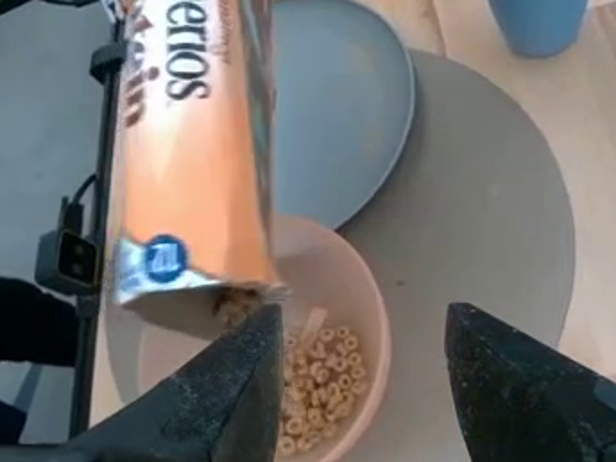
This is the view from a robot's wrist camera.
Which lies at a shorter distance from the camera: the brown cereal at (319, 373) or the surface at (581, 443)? The surface at (581, 443)
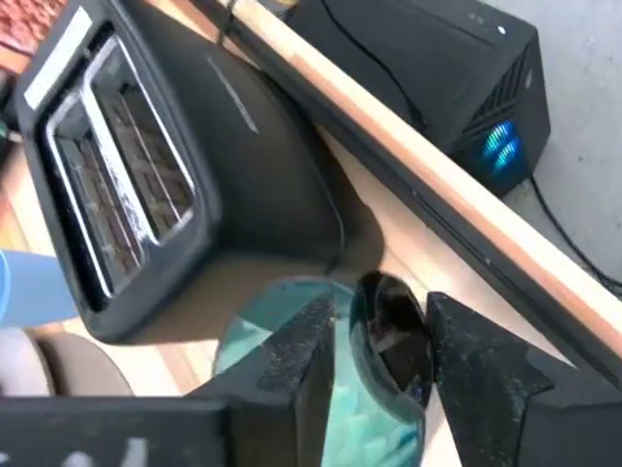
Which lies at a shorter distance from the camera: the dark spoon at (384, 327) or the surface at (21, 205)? The dark spoon at (384, 327)
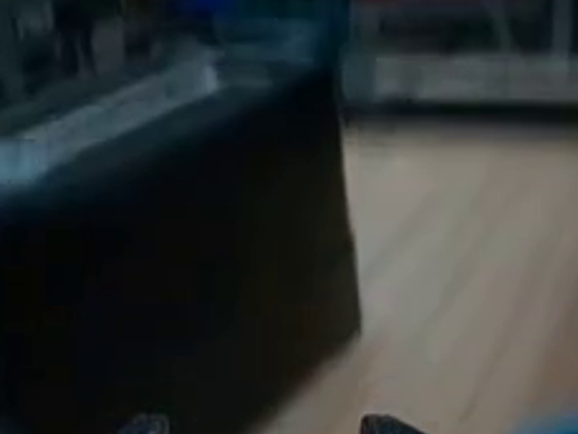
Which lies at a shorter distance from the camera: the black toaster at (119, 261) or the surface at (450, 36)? The black toaster at (119, 261)
